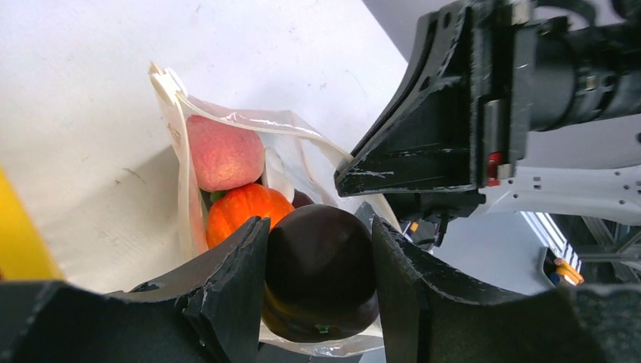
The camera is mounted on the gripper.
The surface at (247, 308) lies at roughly 0.098 m from the camera.
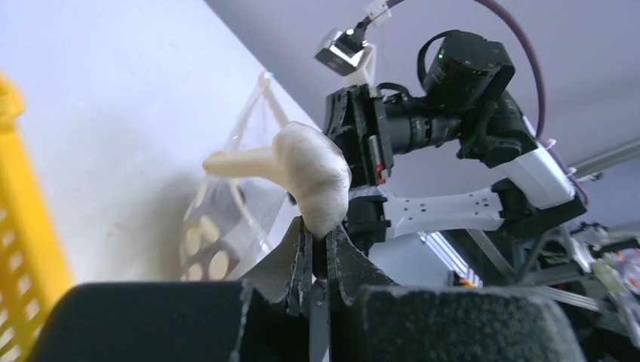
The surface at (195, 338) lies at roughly 0.031 m from the camera.
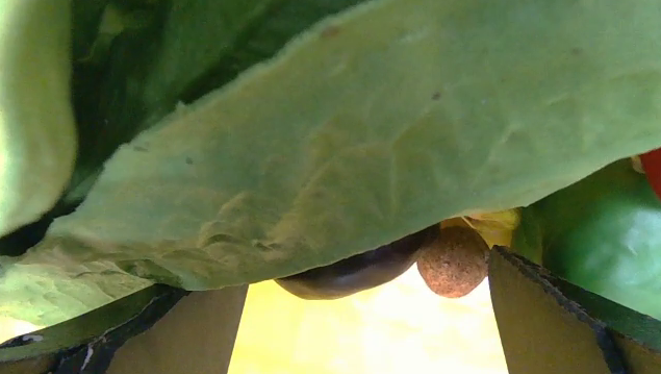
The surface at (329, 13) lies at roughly 0.057 m from the camera.
